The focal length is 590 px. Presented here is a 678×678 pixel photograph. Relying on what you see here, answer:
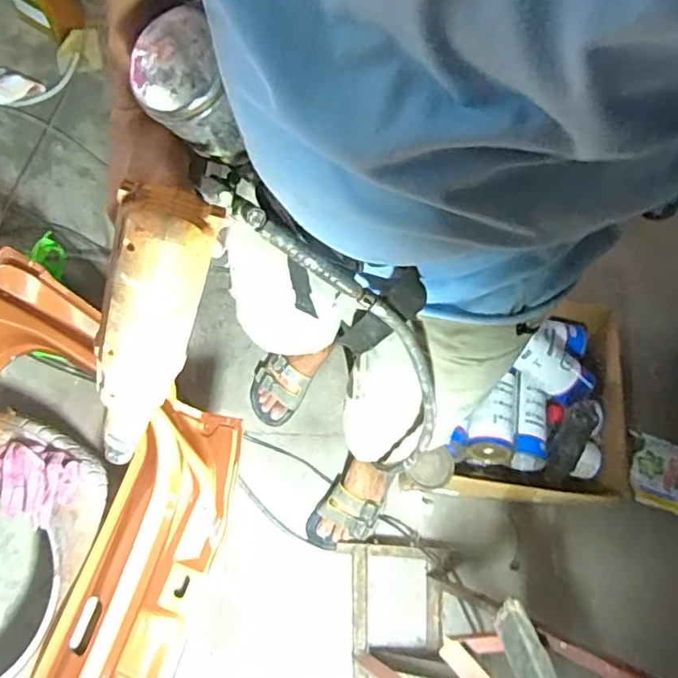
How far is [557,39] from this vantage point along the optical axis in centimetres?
21.8

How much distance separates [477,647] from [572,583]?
20.34 inches

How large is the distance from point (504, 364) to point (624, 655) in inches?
33.39

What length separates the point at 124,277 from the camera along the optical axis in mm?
403

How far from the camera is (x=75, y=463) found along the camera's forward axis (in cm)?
99.4

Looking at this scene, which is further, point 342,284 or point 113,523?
point 113,523

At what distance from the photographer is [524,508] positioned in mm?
1278

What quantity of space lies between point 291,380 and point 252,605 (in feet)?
1.534

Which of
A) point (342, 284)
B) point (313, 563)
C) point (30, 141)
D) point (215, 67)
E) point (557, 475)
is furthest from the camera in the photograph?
point (30, 141)

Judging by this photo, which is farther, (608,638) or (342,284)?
(608,638)

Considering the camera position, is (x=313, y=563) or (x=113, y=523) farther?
(x=313, y=563)

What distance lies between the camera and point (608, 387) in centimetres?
118.2

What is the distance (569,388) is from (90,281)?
1.031 m

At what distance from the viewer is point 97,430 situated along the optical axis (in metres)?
1.243

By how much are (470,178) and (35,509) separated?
3.205 feet

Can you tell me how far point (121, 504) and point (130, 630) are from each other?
20.1 centimetres

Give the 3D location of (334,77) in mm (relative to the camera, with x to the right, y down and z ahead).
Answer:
(-3, -126, 290)

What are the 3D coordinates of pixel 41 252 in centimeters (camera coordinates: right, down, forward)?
(-60.4, -17.4, 116.4)

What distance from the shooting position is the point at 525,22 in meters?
0.217

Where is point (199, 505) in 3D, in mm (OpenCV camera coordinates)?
(-230, 273, 944)

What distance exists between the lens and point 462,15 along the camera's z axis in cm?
22.6

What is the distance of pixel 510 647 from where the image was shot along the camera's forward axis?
30.54 inches

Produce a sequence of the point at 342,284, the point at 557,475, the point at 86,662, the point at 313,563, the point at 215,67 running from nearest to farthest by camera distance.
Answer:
the point at 215,67 < the point at 342,284 < the point at 86,662 < the point at 557,475 < the point at 313,563
